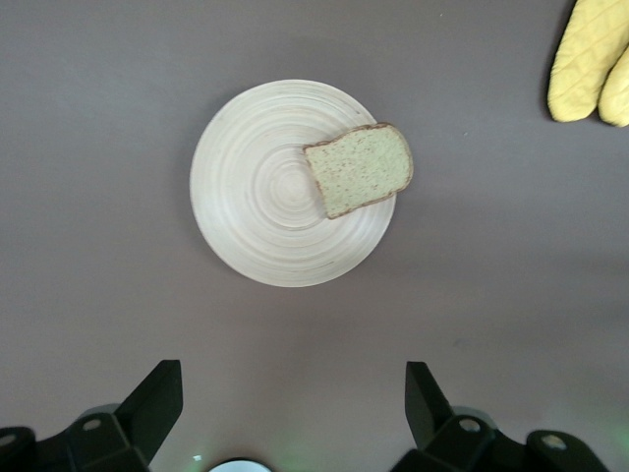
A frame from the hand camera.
### What's the camera's distance to the bread seen at (359, 169), in inches? Roughly is fine.
approx. 22 inches

### please estimate depth for the light-tan wooden plate seen at (255, 187)
Give it in inches. Roughly is fine.
approx. 23 inches

### Check: pixel (177, 20) nearer than 10 inches to camera? (yes/no)
no

### Estimate the true distance between the bread seen at (359, 169) and the light-tan wooden plate seen at (255, 187). Give it in inches. Roughly is fine.
approx. 6 inches

### Pick the nearer of pixel (382, 16) and pixel (501, 440).
pixel (501, 440)

### Pixel (434, 415) vs pixel (211, 298): is the first one nearer the camera? (yes/no)
yes

### Calculate the distance from pixel (501, 440) to pixel (382, 16). Give it in inches. Roughly is fine.
approx. 24 inches

